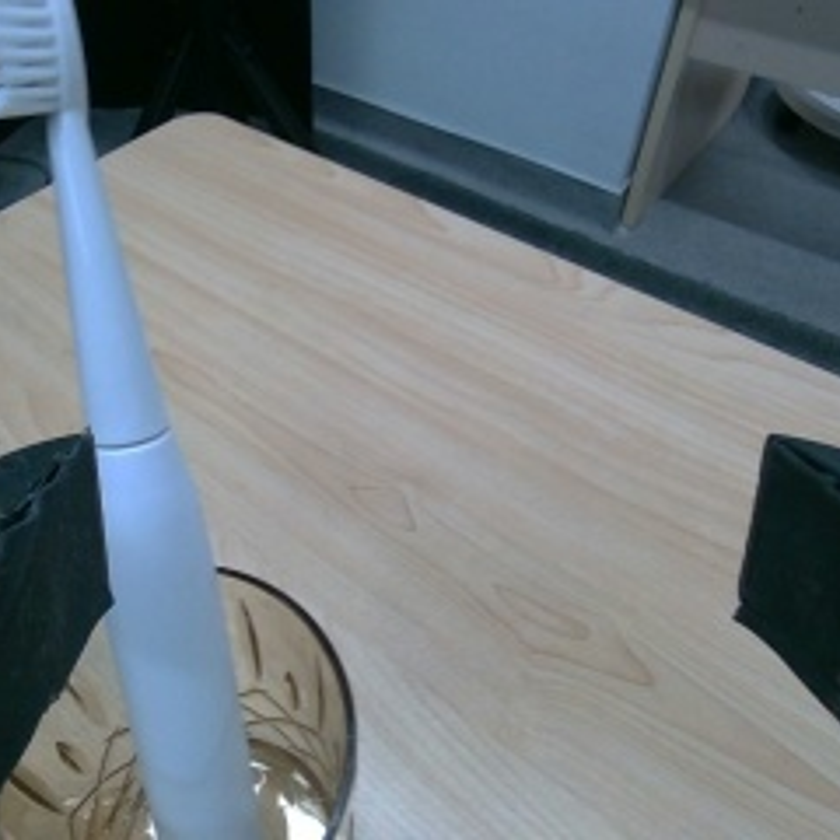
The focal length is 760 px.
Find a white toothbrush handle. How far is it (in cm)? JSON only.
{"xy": [120, 397], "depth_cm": 13.7}
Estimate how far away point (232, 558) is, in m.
0.288
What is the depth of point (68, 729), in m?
0.179
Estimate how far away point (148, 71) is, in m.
1.550
